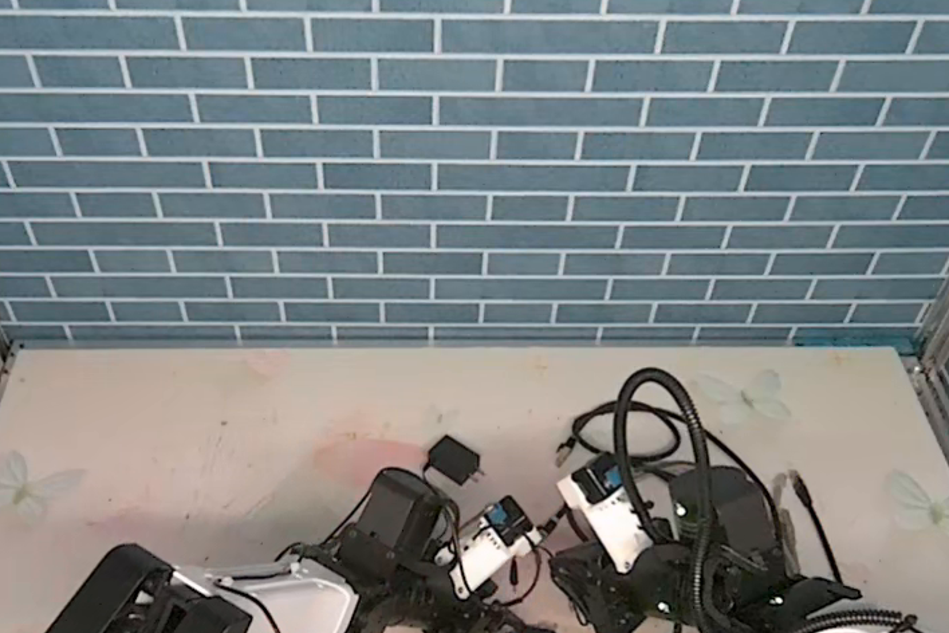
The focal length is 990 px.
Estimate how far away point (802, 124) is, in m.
1.041
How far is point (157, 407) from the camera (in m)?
1.190
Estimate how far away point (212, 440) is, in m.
1.152
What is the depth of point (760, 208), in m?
1.125
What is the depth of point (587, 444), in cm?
111.7
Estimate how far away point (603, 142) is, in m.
1.056
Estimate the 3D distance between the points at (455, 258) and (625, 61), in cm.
30.1
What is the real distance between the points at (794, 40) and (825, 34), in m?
0.028
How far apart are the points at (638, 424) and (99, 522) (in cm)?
62.0
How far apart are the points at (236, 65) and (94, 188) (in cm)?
23.5
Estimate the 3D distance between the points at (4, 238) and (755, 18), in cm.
85.1
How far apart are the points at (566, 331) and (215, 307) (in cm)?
44.6
